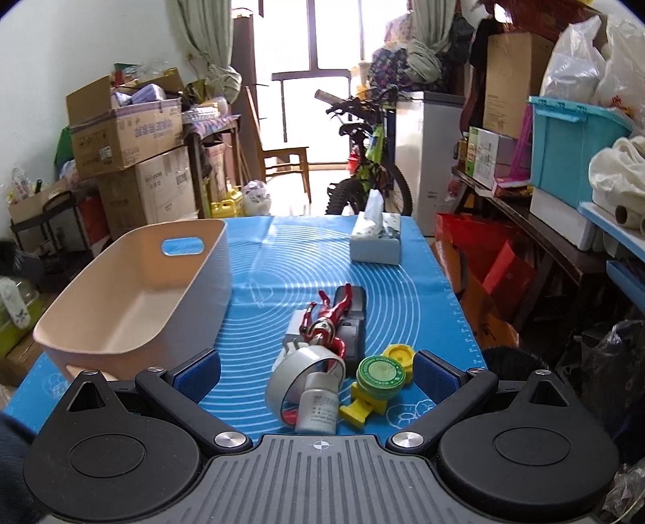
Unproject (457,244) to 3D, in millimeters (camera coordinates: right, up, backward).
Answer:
(529, 153, -1087)

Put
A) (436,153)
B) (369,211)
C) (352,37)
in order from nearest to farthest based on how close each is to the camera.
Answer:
(369,211), (436,153), (352,37)

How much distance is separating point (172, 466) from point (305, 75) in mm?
3424

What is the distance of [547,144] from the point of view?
1.910ft

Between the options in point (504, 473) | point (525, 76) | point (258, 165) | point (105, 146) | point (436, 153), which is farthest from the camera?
point (258, 165)

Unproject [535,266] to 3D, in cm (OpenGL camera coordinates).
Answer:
(67.6, 5.5, -77.8)

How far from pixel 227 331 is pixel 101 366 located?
0.201 m

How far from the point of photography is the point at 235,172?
2038mm

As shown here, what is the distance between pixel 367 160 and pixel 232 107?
1.370 metres

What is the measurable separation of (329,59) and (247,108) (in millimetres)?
1434

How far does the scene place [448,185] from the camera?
1463 mm

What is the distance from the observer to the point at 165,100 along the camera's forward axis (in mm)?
984

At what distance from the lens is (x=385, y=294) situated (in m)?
0.465

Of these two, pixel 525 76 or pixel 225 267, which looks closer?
pixel 225 267

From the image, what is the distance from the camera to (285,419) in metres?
0.257

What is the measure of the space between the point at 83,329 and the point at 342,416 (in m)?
0.360

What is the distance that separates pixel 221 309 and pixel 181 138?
3.829 ft

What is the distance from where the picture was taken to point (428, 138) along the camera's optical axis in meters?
1.358

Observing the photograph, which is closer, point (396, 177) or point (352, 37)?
point (396, 177)

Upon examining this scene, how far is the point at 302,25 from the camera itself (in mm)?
2300

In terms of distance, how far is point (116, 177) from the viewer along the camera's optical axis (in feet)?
3.051

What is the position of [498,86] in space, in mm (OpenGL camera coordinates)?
(666, 745, -812)

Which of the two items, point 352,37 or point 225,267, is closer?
point 225,267
